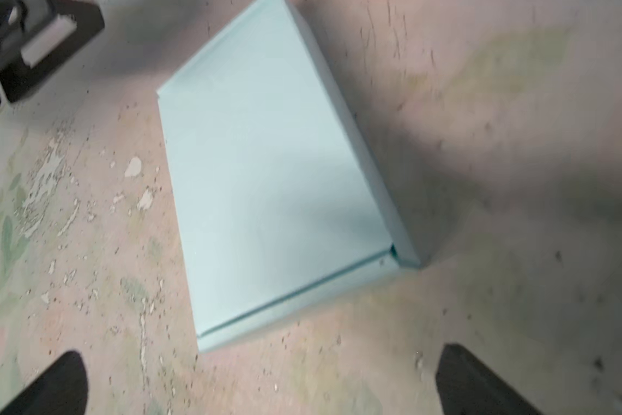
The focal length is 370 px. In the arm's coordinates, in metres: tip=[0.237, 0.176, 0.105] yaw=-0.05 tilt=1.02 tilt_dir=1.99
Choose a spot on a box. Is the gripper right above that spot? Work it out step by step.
Box: at (269, 177)
Where the gripper would land: (379, 346)
Offset right in the picture ≈ -0.028 m
Offset up in the picture ≈ 0.068 m
Picture right, in the arm's axes = (cos(yaw), sin(yaw)) = (cos(-0.05), sin(-0.05)) = (0.999, -0.050)
Picture up, in the arm's axes = (-sin(yaw), cos(yaw)) = (0.050, 0.999)
Move = offset right · picture right + offset up · picture up = -0.028 · (0.999, -0.050) + 0.068 · (0.050, 0.999) = (-0.025, 0.069) m
Target = tip + move = (0.237, 0.176) + (-0.025, 0.069) = (0.212, 0.245) m
Distance to move = √((-0.025)² + 0.069²) = 0.073 m
Lined up (within 0.02 m)? 0.073 ≥ 0.02, so no
